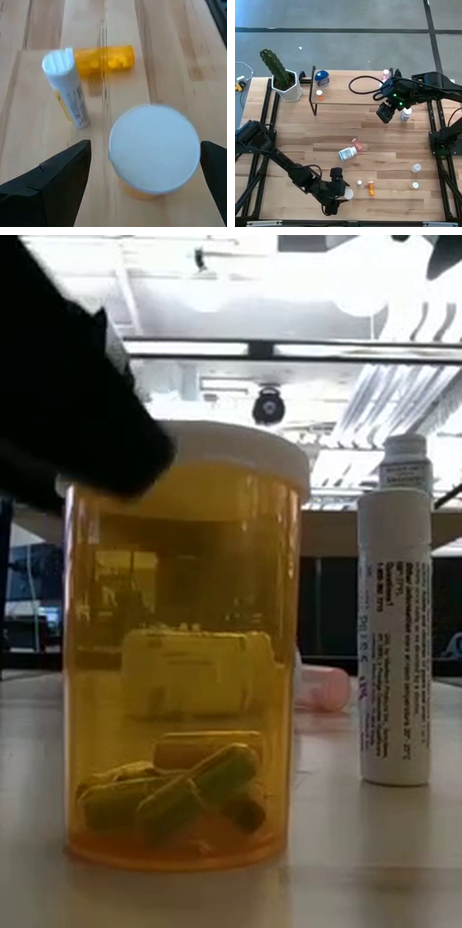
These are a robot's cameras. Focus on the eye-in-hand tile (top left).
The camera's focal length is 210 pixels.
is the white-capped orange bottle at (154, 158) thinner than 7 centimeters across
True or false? true
